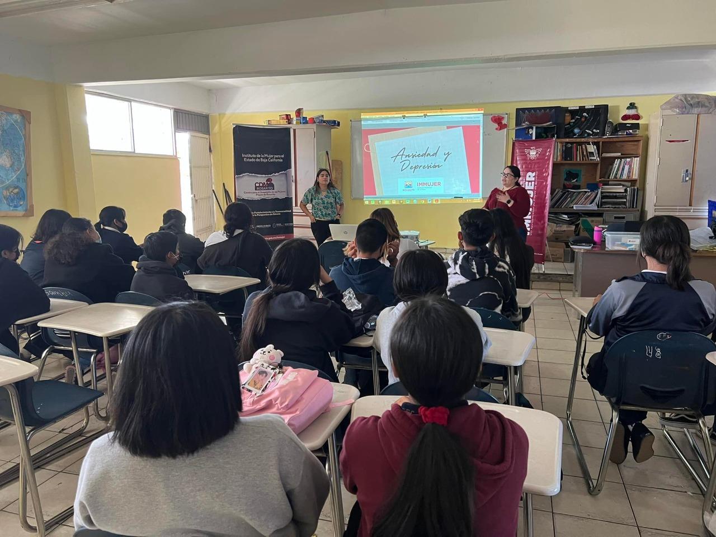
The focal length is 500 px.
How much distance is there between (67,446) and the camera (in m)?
2.45

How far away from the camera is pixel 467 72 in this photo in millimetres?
6945

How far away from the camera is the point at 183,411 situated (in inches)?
33.6

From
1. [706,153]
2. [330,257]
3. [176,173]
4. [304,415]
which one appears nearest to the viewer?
[304,415]

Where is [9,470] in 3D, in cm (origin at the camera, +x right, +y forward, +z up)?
(-156, 223, -91)

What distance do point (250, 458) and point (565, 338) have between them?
3692 mm

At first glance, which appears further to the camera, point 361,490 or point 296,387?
point 296,387

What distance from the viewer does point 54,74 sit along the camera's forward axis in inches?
201

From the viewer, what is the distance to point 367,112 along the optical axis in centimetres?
743

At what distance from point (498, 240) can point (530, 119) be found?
4236mm

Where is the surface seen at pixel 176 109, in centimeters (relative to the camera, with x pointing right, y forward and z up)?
(-267, 733, 234)

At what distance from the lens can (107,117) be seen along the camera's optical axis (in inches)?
246

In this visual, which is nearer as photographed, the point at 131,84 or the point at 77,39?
the point at 77,39

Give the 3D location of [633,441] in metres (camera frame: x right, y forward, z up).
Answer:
(1.19, 2.14, -0.74)

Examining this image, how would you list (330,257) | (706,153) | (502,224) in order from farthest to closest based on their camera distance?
(706,153) > (330,257) > (502,224)

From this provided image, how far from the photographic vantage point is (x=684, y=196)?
6.18 meters

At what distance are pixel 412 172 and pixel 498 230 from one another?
428cm

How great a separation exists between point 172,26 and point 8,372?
3.80 metres

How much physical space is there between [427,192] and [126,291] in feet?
16.7

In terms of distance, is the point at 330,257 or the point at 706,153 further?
the point at 706,153

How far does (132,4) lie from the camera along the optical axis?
152 inches

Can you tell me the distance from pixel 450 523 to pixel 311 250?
4.12 feet

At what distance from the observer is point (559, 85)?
22.0 feet
